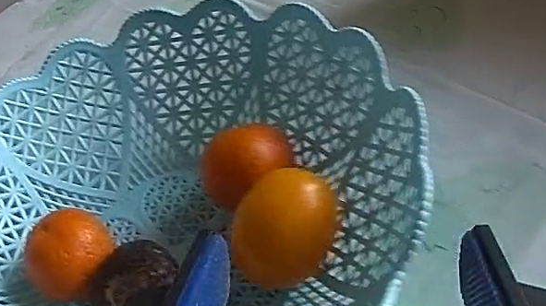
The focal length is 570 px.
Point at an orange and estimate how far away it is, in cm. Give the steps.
Pixel: (285, 226)
Endpoints: (255, 284), (312, 172)
Span in pixels = sqrt((312 - 255)**2 + (284 - 172)**2) = 126 px
Actual span ~ 4.4 cm
Depth = focal length * actual span / span in pixels = 570 * 4.4 / 126 = 19.9 cm
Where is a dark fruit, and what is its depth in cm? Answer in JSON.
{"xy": [136, 267], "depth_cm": 18.9}
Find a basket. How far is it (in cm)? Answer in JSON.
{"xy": [110, 130], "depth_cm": 26.3}
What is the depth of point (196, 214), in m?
0.236
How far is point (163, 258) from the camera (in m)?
0.193
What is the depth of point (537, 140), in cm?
23.9
